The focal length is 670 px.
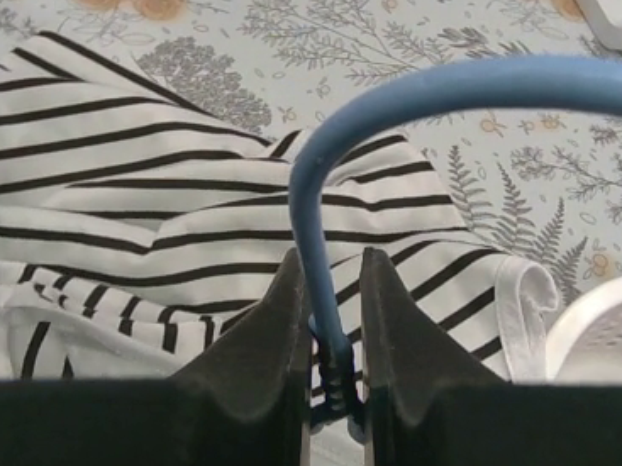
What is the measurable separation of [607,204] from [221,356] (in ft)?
1.21

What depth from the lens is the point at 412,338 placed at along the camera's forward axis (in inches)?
3.66

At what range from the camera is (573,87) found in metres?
0.06

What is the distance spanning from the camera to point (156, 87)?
0.39m

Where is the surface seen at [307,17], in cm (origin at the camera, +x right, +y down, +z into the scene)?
(-0.2, -14.2, 43.0)

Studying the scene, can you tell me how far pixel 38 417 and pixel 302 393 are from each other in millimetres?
41

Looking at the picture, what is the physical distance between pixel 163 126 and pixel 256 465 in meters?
0.34

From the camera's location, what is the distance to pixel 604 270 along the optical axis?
38.6 cm

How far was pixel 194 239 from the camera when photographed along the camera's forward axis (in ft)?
1.12

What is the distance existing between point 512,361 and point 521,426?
11.77 inches

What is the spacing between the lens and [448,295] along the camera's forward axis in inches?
13.62

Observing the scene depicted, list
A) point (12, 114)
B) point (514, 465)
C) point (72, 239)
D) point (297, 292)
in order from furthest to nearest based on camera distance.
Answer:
point (12, 114), point (72, 239), point (297, 292), point (514, 465)

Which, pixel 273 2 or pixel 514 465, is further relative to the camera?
pixel 273 2

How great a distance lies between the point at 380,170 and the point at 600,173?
0.14 m

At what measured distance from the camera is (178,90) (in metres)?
0.41

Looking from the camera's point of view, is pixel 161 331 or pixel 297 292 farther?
pixel 161 331

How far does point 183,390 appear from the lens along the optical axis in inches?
1.44

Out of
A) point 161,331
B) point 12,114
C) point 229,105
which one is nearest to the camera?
point 161,331

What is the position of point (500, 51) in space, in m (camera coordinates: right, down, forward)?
(0.128, -0.122, 0.433)

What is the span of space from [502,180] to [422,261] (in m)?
0.09

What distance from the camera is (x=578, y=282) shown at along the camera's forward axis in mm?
383

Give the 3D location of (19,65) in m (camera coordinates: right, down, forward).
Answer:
(-0.164, -0.095, 0.376)

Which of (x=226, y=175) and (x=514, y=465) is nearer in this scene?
(x=514, y=465)
